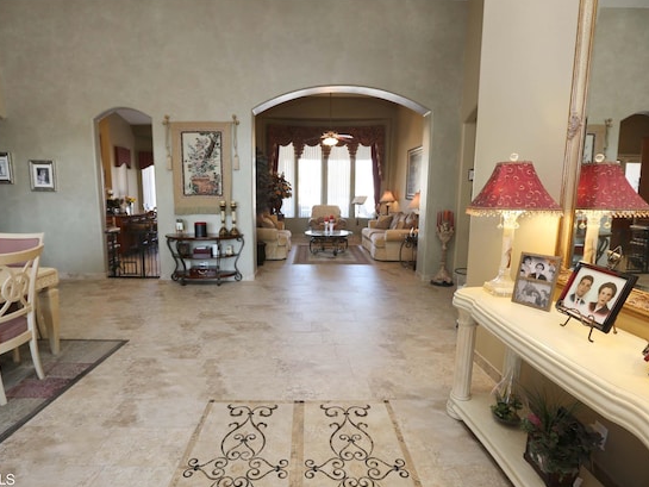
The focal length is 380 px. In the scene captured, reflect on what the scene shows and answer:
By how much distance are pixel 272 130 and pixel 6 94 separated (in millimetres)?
6333

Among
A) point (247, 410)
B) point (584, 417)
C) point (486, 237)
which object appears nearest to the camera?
point (584, 417)

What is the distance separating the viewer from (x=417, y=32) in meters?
5.55

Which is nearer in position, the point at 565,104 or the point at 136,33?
the point at 565,104

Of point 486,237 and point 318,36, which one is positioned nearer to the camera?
point 486,237

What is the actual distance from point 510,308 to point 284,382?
166 centimetres

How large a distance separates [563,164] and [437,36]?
13.9ft

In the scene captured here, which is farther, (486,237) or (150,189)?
(150,189)

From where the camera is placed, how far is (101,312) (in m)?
4.29

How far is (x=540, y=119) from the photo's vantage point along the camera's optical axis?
239 centimetres

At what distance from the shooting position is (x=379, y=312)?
4419 mm

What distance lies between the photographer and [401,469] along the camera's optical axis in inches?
77.1

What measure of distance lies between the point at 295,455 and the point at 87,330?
2852 millimetres

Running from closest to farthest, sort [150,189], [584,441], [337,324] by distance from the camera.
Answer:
[584,441] < [337,324] < [150,189]

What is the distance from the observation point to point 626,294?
148 centimetres

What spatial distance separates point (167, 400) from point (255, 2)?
210 inches

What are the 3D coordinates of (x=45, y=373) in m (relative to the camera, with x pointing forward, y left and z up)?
(2.85, 2.17, -1.01)

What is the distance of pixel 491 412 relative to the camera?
2266 millimetres

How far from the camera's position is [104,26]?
5355 mm

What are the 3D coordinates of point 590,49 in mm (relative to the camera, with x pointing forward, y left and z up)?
(1997, -1352, 990)

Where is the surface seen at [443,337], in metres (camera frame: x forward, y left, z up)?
(3.73, -1.16, -0.92)

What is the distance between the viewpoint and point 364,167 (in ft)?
36.9

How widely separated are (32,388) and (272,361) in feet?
5.70
